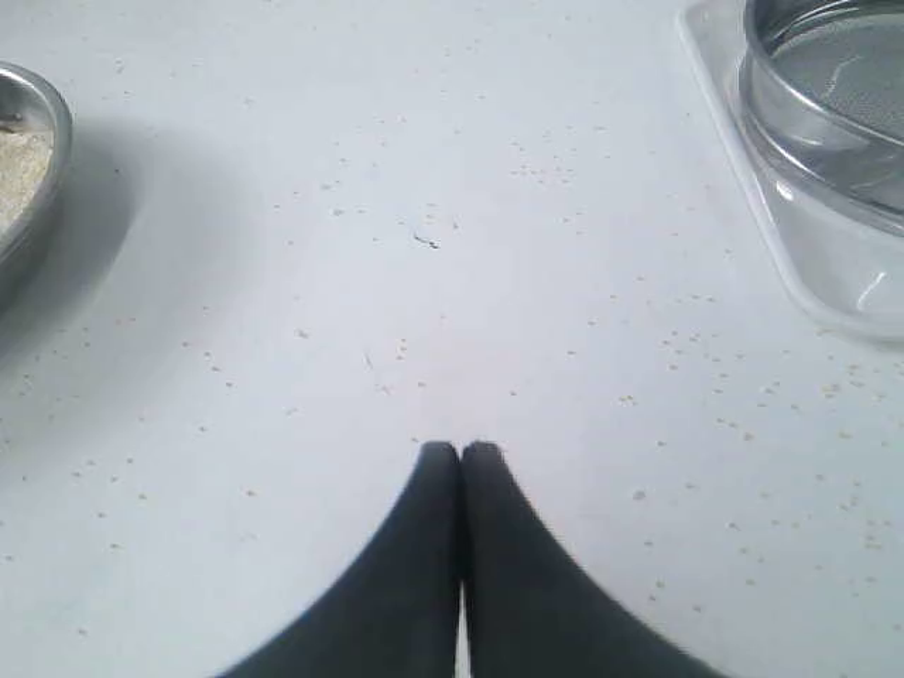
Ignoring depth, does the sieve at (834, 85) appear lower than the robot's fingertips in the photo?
No.

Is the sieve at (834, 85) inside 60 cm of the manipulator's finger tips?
Yes.

